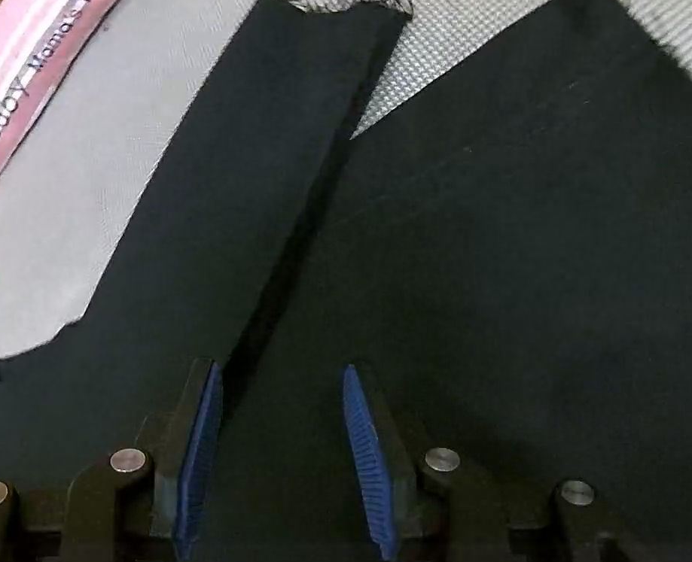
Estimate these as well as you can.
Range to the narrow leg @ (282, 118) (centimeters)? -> 18.1 centimeters
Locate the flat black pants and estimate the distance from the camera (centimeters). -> (545, 232), 12.7 centimeters
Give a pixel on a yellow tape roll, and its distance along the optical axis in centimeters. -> not in view
